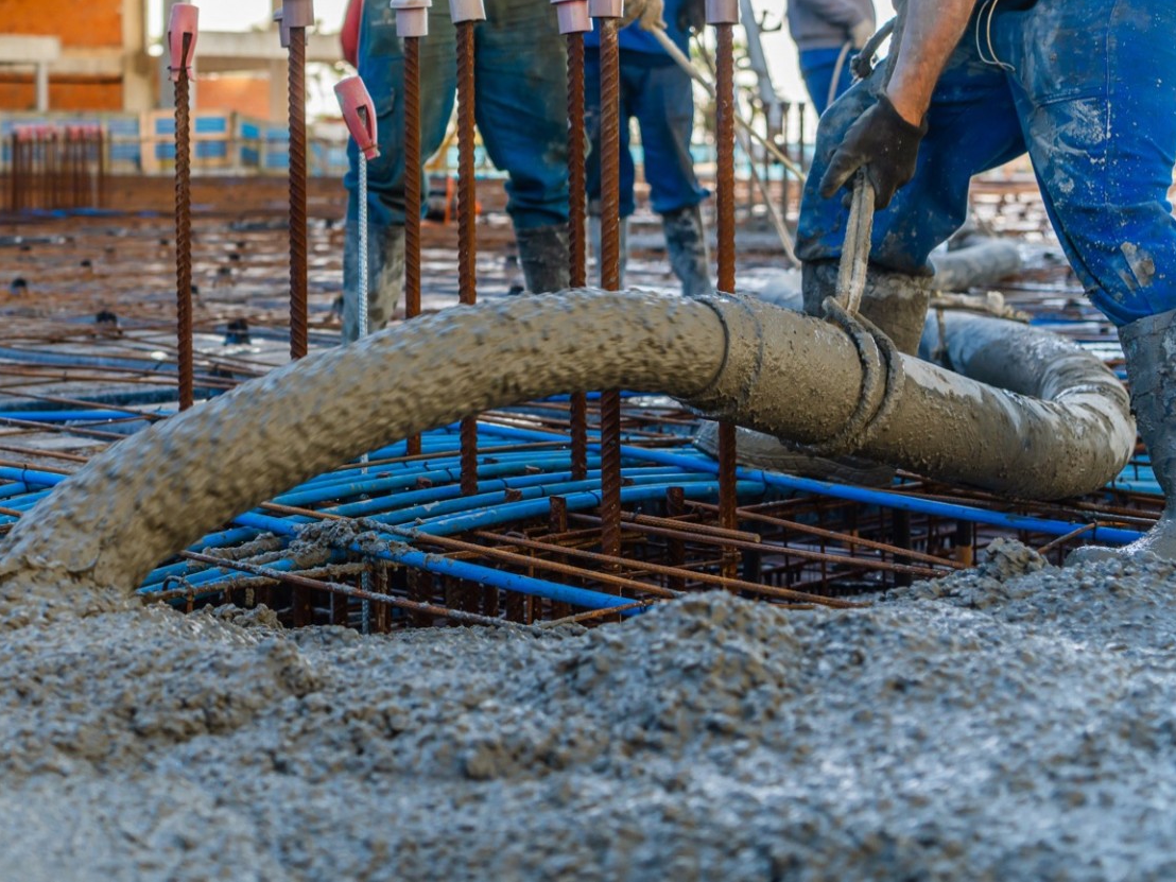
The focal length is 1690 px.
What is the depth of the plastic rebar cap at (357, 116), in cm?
340.2
